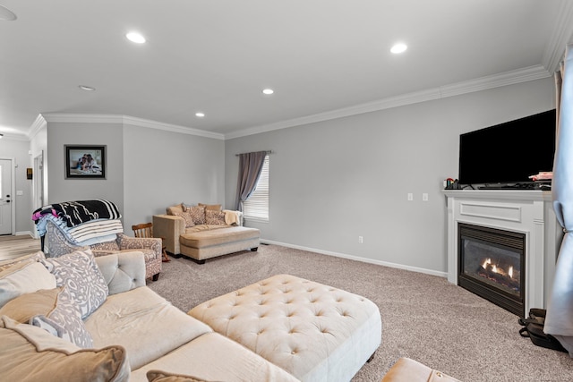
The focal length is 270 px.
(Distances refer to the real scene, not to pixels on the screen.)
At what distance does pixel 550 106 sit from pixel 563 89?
1.28m

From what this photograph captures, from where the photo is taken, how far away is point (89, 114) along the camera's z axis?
15.9ft

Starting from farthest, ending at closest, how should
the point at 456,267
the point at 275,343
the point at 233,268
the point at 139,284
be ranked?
the point at 233,268 → the point at 456,267 → the point at 139,284 → the point at 275,343

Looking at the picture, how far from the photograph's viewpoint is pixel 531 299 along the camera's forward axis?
8.04 ft

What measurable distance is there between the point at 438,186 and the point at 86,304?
12.8ft

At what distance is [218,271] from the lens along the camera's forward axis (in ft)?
13.0

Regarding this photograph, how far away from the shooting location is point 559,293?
2.02m

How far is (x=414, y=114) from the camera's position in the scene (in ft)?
12.8

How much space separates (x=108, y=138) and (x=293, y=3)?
4.49 m

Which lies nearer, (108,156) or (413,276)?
(413,276)

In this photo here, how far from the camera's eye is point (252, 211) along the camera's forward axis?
20.4ft

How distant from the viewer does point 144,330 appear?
1.47m

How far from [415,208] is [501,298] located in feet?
4.72

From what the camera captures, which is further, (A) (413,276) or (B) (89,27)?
(A) (413,276)

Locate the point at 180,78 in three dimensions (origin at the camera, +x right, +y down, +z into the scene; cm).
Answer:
(-129, -137, 333)

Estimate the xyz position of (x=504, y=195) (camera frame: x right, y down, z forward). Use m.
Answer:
(2.17, 0.04, 2.73)

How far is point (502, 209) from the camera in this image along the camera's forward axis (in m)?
2.79

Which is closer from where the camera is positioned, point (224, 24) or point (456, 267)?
point (224, 24)

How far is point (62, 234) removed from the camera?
321 centimetres

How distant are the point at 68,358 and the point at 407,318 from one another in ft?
8.63

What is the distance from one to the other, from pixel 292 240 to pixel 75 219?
345 cm

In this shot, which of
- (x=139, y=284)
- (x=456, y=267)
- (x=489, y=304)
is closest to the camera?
(x=139, y=284)

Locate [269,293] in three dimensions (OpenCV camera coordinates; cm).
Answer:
(-13, 77, 206)
